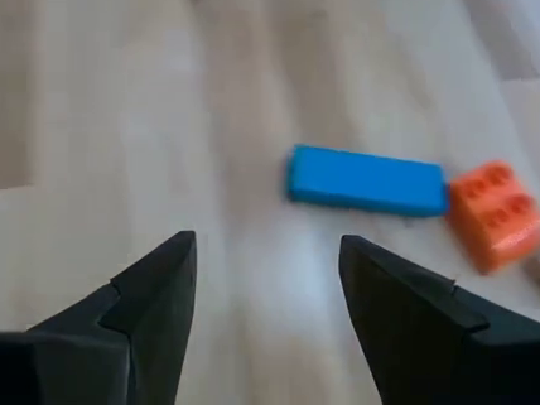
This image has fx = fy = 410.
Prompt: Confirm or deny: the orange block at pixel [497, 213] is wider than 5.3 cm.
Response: no

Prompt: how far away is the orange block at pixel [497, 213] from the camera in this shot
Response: 19.1 cm

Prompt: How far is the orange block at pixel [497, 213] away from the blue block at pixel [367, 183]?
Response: 6.2 cm

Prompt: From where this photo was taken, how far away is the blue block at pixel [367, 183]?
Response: 19.6 cm

